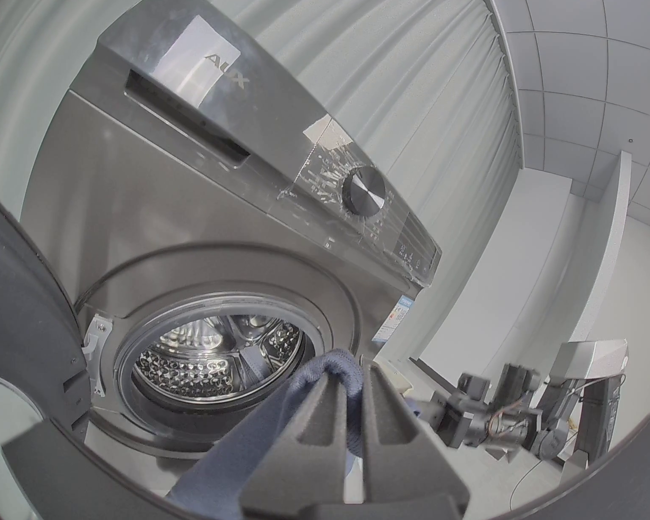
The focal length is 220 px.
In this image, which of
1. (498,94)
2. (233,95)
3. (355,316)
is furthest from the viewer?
(498,94)

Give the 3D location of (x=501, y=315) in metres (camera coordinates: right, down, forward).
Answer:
(1.903, 0.644, 1.911)

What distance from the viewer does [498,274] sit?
204.2cm

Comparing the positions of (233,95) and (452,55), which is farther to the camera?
(452,55)

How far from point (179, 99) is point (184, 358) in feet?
1.960

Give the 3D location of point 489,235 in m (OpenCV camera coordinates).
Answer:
(1.954, -0.268, 2.176)

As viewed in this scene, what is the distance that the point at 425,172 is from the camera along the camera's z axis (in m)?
1.110

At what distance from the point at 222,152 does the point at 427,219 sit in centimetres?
137.2

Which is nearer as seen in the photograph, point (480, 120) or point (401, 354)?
point (480, 120)

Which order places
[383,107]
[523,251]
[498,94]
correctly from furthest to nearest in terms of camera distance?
[523,251] → [498,94] → [383,107]

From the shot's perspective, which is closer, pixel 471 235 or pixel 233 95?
pixel 233 95

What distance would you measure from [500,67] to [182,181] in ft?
7.952

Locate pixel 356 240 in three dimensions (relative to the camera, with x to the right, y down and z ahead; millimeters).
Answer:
(41, -25, 282)

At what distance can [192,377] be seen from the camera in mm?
496

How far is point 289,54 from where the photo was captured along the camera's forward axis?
522 mm

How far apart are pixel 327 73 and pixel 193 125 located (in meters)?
0.746

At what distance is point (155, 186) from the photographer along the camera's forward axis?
0.152m

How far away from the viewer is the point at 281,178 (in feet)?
0.648

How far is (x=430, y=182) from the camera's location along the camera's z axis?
1168 mm

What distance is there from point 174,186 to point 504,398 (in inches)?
17.61

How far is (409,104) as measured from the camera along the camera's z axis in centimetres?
85.8

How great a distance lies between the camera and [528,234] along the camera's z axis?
6.216 feet

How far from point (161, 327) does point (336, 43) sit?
964mm
